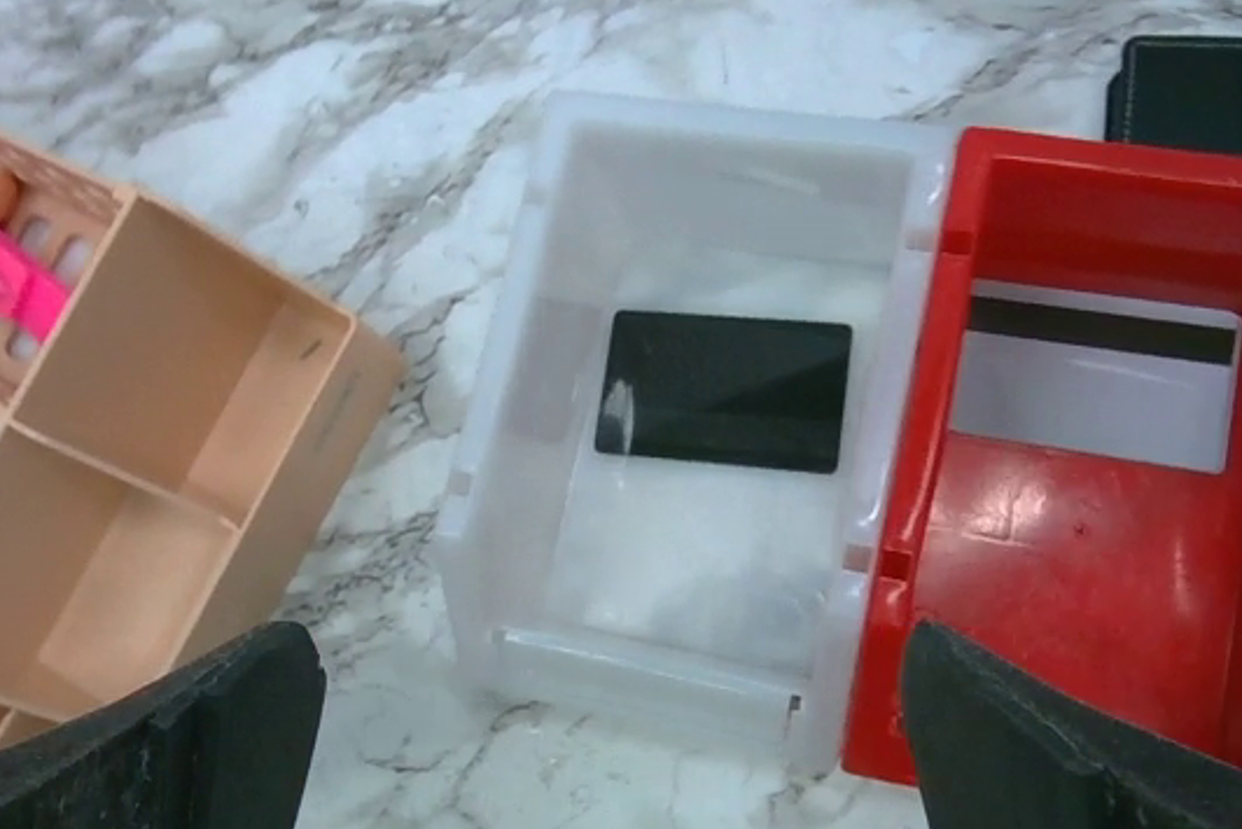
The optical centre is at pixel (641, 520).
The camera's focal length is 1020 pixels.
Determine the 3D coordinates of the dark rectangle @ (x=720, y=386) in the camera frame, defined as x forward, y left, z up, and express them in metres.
[0.356, -0.028, 0.047]
